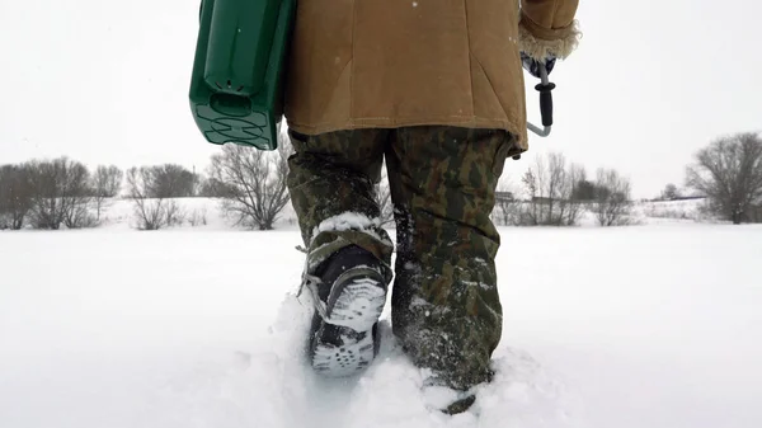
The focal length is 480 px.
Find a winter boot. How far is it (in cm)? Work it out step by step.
Pixel: (346, 313)
Edge pixels: (337, 376), (356, 245)
Size in pixels = sqrt((356 - 337)^2 + (376 - 245)^2) = 132 px
Real size ≈ 28.4 cm
Depth = focal length * real size / size in pixels = 480 * 28.4 / 132 = 103.3 cm
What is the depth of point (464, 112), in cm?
104.0
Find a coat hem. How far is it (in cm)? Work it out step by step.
Pixel: (418, 121)
Edge pixels: (288, 123), (525, 128)
Size in pixels = sqrt((525 - 288)^2 + (128 - 123)^2) = 237 px
Real size ≈ 52.6 cm
Depth = focal length * real size / size in pixels = 480 * 52.6 / 237 = 106.5 cm
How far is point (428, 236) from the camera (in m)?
1.151
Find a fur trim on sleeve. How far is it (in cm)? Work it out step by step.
Pixel: (548, 45)
Edge pixels: (518, 42), (578, 42)
Size in pixels = 578 - 518 = 60 px
Real size ≈ 17.5 cm
Depth = focal length * real size / size in pixels = 480 * 17.5 / 60 = 140.0 cm
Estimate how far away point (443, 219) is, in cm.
113.6
